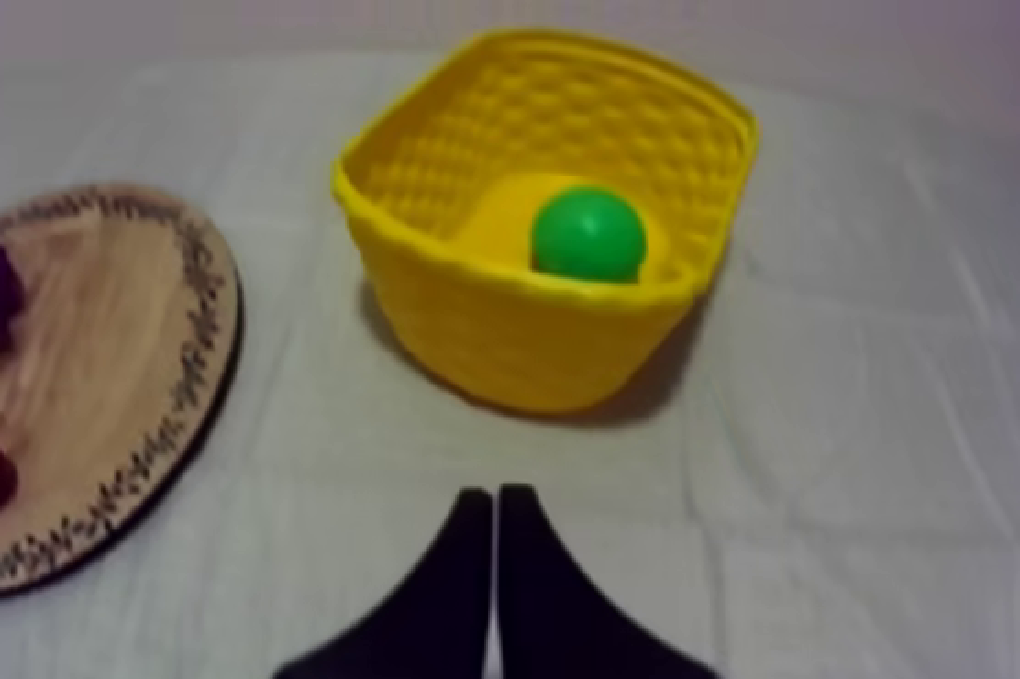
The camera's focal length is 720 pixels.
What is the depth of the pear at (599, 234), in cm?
38.6
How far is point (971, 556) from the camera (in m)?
0.326
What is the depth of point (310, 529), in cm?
31.6
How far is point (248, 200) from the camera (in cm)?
45.6
